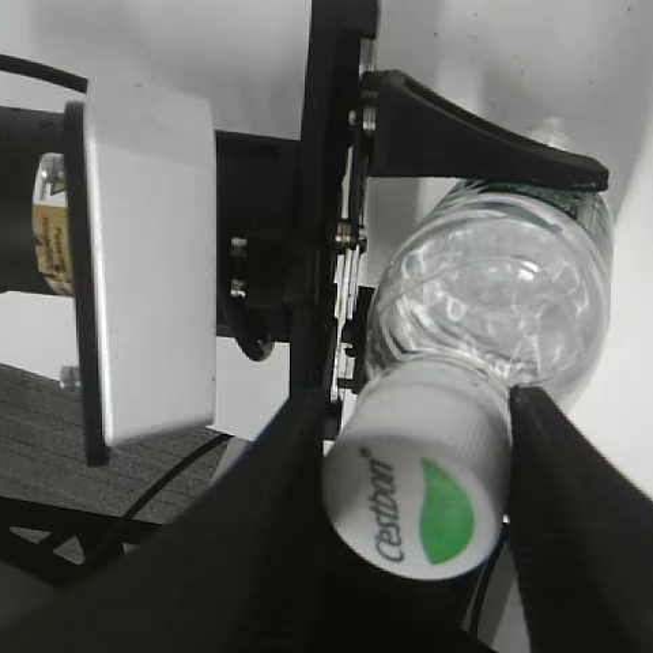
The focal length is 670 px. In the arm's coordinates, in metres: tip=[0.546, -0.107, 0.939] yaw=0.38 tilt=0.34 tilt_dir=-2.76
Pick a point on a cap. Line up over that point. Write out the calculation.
Cap: at (416, 497)
Where the gripper would land: (420, 440)
Offset right in the image ~ 0.004 m
Offset up in the image ~ -0.001 m
Image right, in the arm's axes = (cos(yaw), sin(yaw)) = (cos(0.38), sin(0.38)) = (0.929, 0.371)
Image up, in the arm's axes = (-sin(yaw), cos(yaw)) = (-0.371, 0.929)
Move = offset right * image right + offset up * image up = 0.004 * (0.929, 0.371) + (-0.001) * (-0.371, 0.929) = (0.004, 0.001) m
Goal = tip + move = (0.546, -0.107) + (0.004, 0.001) = (0.550, -0.106) m
Distance to move = sqrt(0.004**2 + 0.001**2) = 0.004 m
Already lined up (within 0.02 m)? 0.004 < 0.02, so yes
